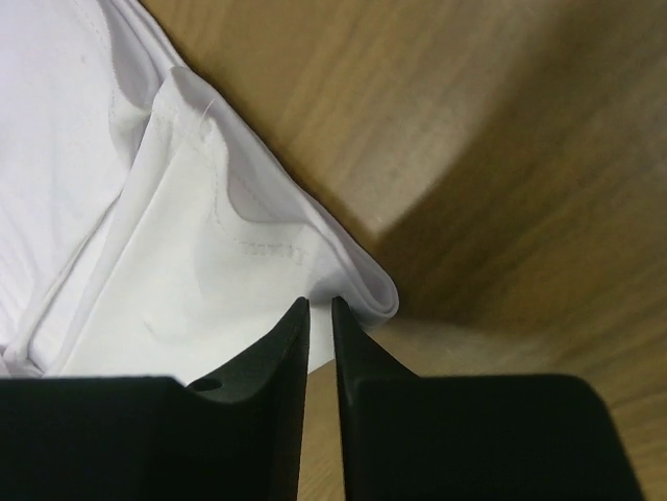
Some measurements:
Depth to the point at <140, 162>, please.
It's about 17.7 cm away.
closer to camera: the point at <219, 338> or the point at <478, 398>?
the point at <478, 398>
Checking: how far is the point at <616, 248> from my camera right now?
About 9.8 cm.
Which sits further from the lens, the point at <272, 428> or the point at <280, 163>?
The point at <280, 163>, it's more distant.
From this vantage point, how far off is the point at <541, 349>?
About 11.8 cm.
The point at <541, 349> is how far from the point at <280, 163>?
It's about 9.9 cm.
